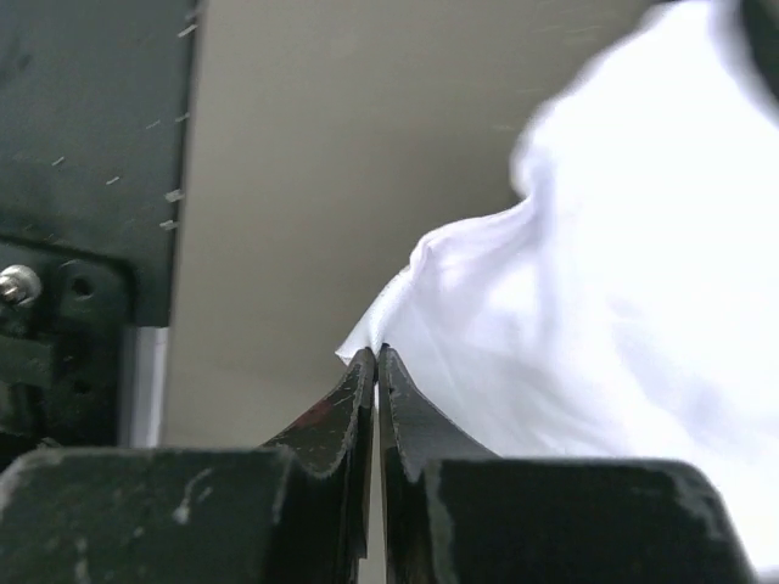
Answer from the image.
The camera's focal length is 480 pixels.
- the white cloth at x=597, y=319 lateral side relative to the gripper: Right.
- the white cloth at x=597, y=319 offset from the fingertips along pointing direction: 1.9 cm.
